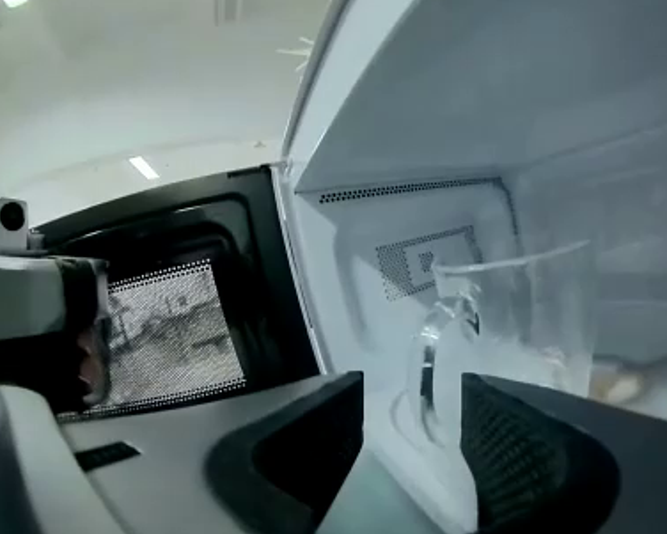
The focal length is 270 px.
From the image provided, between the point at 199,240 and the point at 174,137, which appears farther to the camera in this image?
the point at 174,137

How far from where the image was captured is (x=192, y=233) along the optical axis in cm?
20.5

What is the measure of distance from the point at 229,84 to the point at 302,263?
9.385 ft

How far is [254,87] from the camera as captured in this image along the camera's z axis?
2331mm

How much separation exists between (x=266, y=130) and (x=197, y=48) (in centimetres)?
107.4

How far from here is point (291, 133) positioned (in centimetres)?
16.1

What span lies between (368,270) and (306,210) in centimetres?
7.3

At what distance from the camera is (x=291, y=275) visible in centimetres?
21.6

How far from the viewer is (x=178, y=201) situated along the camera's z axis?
0.198 m

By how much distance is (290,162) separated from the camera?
190 mm

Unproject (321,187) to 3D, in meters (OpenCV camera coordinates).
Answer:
(-0.010, -0.060, 0.204)

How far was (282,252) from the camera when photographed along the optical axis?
213mm

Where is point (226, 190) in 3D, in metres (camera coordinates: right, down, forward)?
(-0.082, -0.055, 0.200)

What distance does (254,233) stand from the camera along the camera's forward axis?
0.209 meters

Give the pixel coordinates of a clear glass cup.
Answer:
(541, 309)

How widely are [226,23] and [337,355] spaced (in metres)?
3.196
